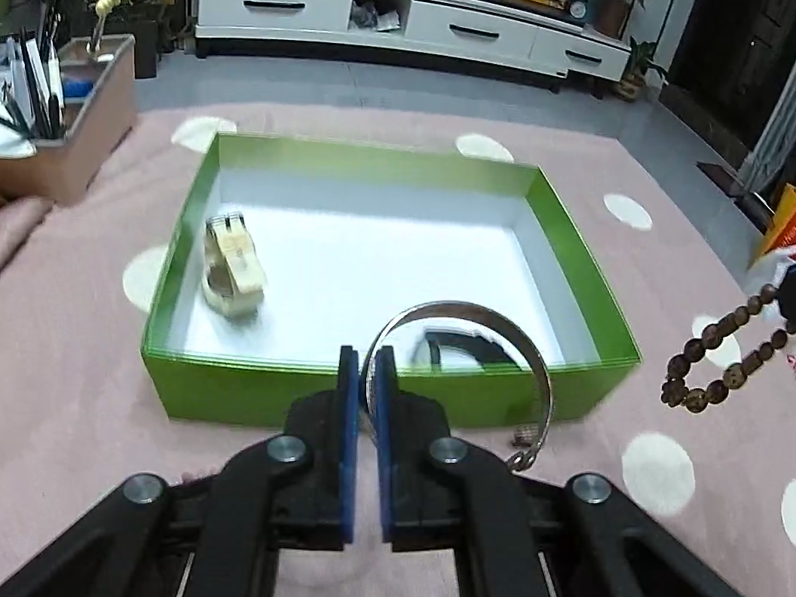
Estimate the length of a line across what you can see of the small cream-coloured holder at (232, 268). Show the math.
True span ~ 6.8 cm
Edge pixels: (231, 319), (238, 213)
Span in pixels = sqrt((238 - 231)**2 + (319 - 213)**2) = 106 px
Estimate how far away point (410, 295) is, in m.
0.34
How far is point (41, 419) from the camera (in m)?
0.22
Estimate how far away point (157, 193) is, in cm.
38.7
